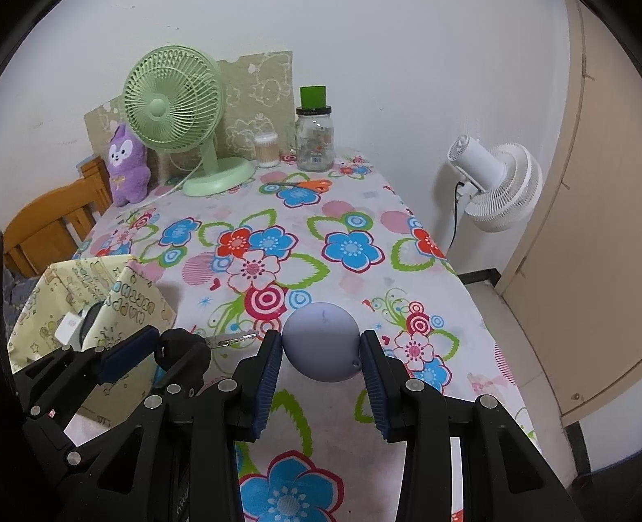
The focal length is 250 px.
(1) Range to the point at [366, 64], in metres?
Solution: I'd estimate 0.478 metres.
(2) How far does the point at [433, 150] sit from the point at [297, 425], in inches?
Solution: Straight line: 30.5 inches.
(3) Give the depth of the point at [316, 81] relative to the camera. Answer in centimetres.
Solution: The depth is 50.1 centimetres.
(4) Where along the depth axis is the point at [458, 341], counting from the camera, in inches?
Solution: I'd say 8.8 inches.
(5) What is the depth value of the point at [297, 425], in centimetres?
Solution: It's about 17.4 centimetres away.
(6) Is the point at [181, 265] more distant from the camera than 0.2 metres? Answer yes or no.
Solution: yes
